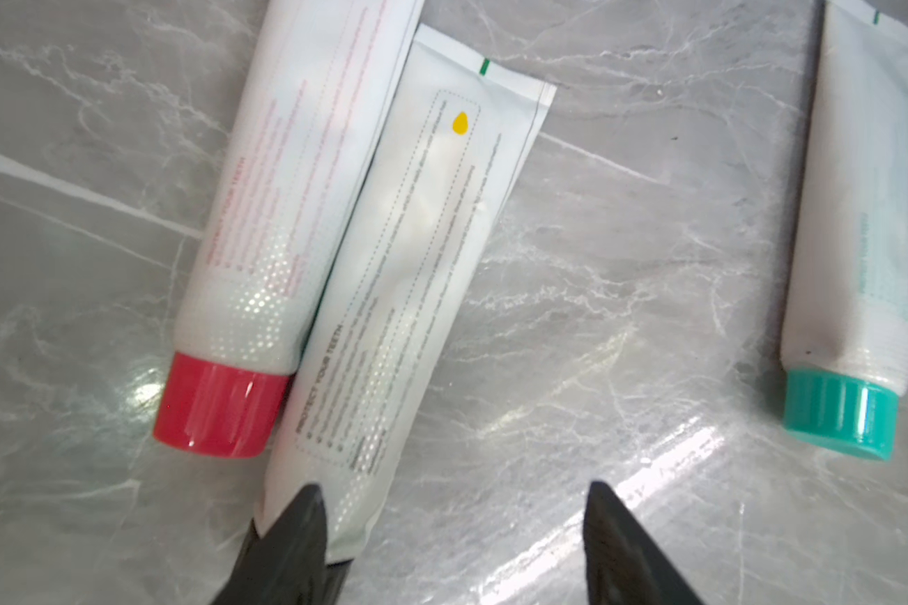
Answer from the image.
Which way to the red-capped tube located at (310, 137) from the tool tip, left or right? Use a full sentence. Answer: In the photo, the red-capped tube located at (310, 137) is found to the left of the gripper.
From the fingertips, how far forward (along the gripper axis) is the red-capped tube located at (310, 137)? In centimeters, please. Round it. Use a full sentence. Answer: Counting only the direction the gripper points, the red-capped tube located at (310, 137) is ahead of the jaw tips by 7 centimetres.
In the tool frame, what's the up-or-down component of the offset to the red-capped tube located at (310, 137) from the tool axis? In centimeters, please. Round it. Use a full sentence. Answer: The up/down move of the end effector in its own frame that lines it up with the red-capped tube located at (310, 137) is 5 centimetres up.
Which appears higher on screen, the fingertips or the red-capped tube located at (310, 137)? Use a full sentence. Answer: In the shot, the red-capped tube located at (310, 137) appears higher than the fingertips.
